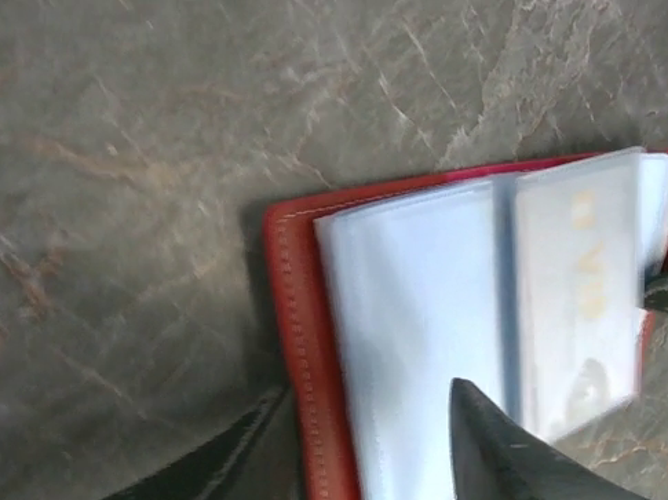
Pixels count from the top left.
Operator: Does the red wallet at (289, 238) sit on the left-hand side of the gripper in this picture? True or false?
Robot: True
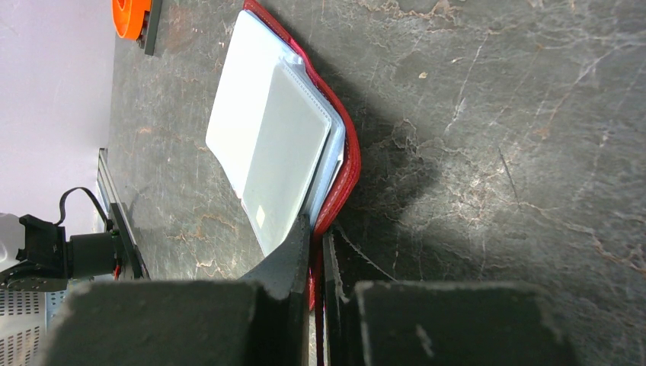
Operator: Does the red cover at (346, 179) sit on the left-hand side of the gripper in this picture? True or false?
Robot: False
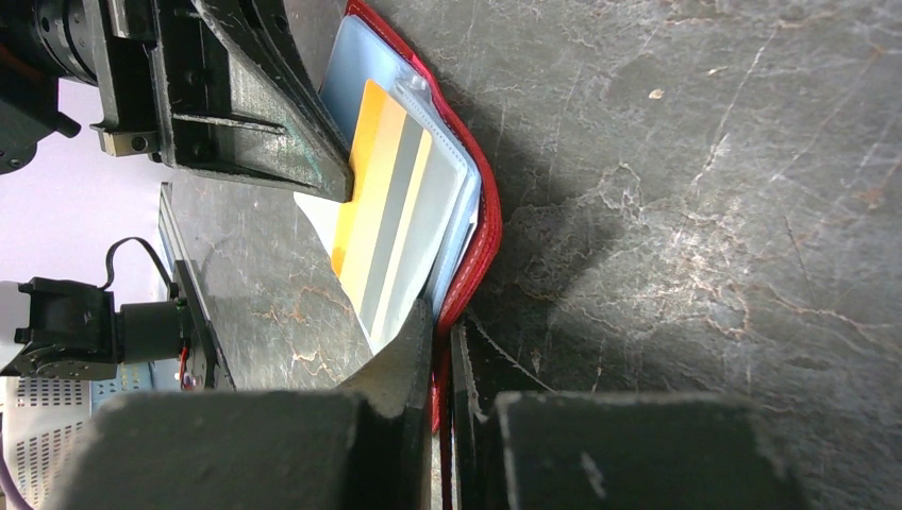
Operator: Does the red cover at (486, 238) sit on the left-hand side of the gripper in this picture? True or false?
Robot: False
